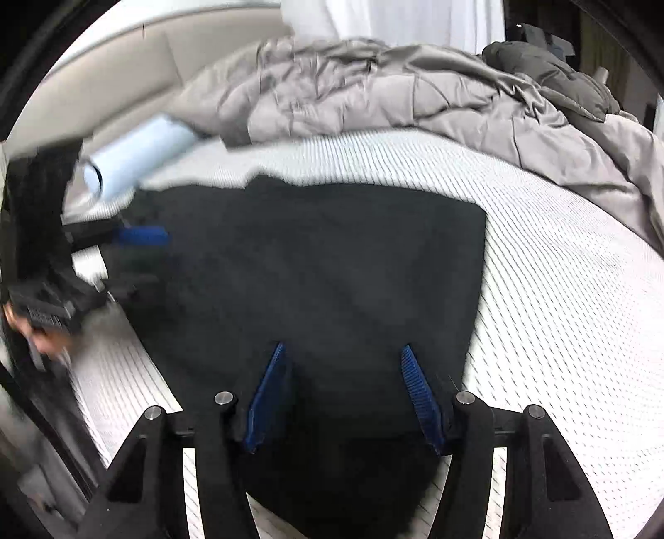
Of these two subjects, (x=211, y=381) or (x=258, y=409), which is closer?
(x=258, y=409)

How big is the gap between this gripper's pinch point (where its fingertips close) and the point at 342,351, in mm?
41

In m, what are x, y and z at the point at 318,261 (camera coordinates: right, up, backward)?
(-0.019, 0.019, -0.221)

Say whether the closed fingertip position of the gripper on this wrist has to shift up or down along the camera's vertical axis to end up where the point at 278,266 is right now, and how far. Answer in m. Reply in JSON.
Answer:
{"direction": "up", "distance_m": 0.051}

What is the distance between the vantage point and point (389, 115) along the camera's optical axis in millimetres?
494

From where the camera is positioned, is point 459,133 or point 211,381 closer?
point 211,381

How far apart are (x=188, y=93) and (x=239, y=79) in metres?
0.19

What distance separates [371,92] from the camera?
0.48 meters

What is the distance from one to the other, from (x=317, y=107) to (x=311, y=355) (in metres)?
0.61

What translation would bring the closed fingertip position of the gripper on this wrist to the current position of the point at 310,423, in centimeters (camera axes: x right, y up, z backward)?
(-2.0, -5.1, -1.2)

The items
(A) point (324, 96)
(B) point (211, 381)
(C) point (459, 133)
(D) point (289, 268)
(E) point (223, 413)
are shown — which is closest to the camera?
(E) point (223, 413)

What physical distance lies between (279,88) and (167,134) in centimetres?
38.9

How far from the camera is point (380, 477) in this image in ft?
0.39

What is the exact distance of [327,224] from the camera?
0.25 metres

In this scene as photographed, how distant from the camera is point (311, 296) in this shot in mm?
199

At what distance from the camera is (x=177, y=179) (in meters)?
0.49

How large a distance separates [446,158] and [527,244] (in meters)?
0.24

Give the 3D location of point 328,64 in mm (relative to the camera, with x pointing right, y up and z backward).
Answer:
(-41, 700, -591)

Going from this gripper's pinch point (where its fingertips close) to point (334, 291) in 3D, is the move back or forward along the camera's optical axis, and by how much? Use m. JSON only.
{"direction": "forward", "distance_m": 0.070}

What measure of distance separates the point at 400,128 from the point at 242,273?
0.51 metres

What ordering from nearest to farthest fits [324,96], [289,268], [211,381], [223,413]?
[223,413] < [211,381] < [289,268] < [324,96]

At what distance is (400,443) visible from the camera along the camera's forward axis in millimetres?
129

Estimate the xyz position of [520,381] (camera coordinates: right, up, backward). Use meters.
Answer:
(0.139, -0.076, -0.151)

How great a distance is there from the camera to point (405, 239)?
23.1 cm

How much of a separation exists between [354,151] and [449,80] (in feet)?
1.08

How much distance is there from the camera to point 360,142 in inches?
18.32

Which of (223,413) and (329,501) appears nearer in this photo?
(223,413)
